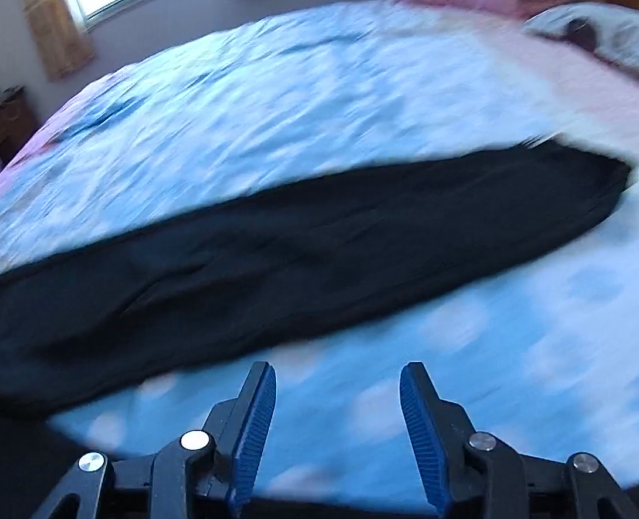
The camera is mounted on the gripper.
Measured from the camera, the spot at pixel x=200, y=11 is 64.7in away.
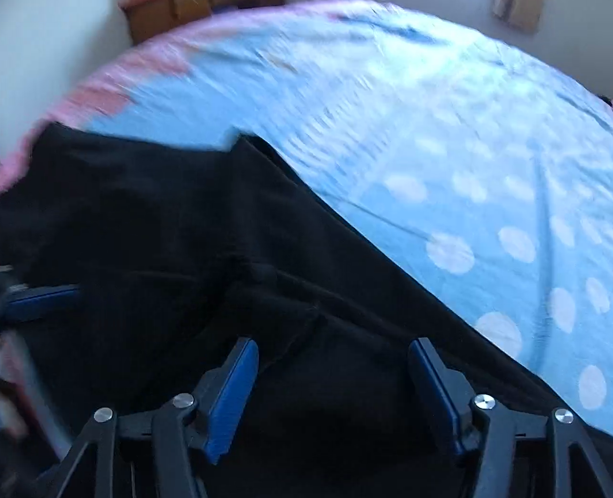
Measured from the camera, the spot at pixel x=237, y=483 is 3.4in away.
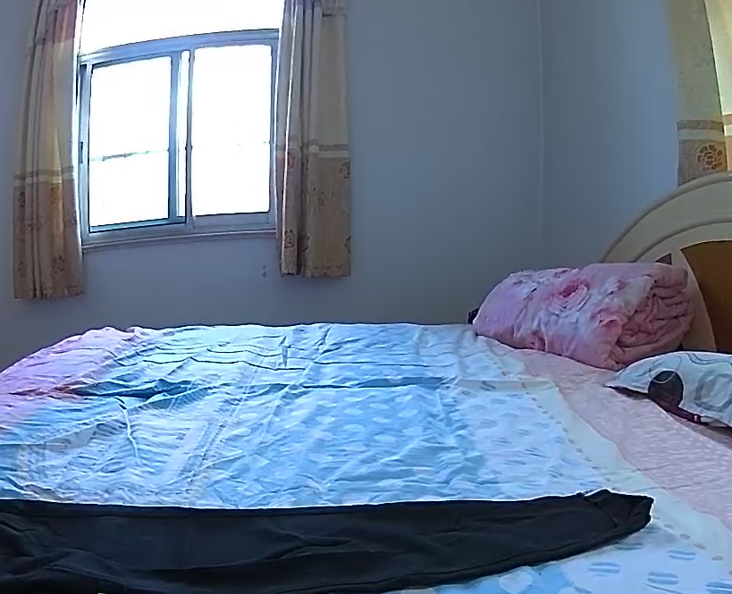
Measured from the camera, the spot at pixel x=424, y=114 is 97.6in away.
